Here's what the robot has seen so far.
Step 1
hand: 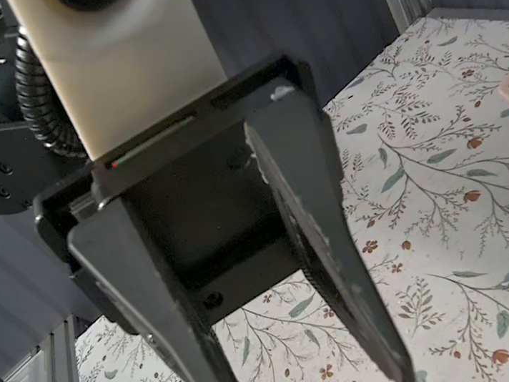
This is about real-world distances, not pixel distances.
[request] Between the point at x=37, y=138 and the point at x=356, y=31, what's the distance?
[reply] 70.1 cm
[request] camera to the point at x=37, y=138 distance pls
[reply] 21.1 cm
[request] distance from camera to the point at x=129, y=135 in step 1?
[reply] 15.5 cm
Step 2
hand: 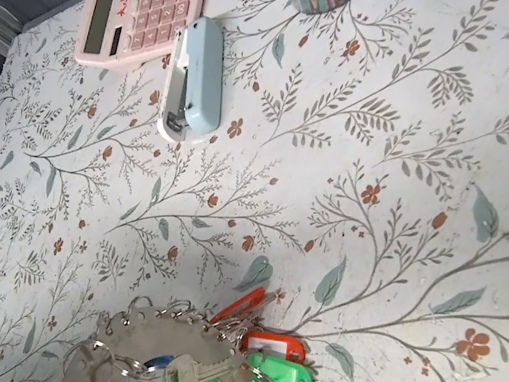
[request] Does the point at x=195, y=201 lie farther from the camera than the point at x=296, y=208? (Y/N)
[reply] Y
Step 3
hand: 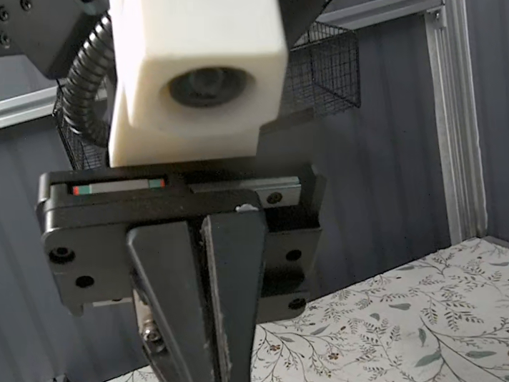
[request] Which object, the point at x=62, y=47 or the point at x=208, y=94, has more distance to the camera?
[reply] the point at x=62, y=47
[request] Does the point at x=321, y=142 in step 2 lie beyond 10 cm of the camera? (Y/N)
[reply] Y
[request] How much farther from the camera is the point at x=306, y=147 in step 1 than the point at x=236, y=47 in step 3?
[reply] 4.2 cm
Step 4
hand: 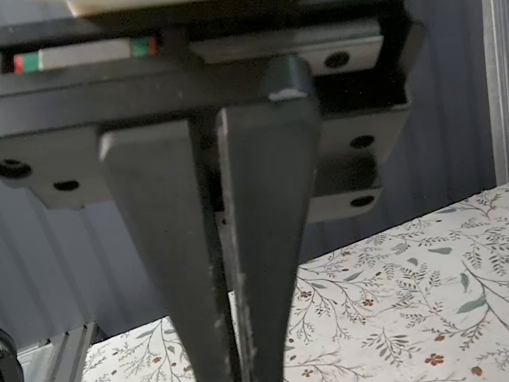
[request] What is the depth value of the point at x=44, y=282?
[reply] 71.6 cm
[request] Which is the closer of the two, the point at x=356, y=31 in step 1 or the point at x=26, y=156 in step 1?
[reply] the point at x=26, y=156 in step 1
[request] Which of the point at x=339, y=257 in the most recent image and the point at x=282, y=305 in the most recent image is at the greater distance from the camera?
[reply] the point at x=339, y=257 in the most recent image
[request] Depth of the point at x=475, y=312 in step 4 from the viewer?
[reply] 48.8 cm
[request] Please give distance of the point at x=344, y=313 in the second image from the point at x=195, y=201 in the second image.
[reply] 16.7 cm
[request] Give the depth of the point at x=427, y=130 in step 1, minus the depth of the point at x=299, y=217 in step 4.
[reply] 48.0 cm
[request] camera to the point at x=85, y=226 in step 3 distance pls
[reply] 14.9 cm
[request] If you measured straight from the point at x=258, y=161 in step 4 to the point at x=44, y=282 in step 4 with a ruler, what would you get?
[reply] 71.1 cm
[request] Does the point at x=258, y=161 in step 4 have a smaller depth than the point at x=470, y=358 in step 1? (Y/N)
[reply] Y
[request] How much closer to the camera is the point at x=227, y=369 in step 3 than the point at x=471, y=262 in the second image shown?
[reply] 12.2 cm
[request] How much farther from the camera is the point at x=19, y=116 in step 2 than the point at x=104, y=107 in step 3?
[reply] 50.8 cm
